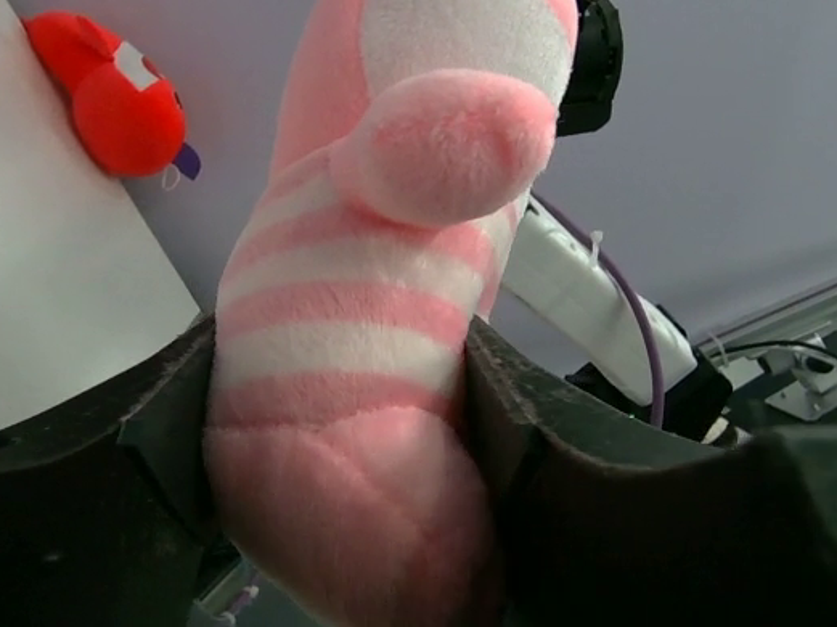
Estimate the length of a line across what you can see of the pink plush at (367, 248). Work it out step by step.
Physical span ≈ 5.7 cm
Endpoints: (244, 232), (503, 266)
Apparent span = √((503 - 244)² + (266 - 232)²) = 261 px
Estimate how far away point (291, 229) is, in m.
0.13
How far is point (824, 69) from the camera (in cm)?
68.8
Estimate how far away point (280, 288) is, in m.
0.12
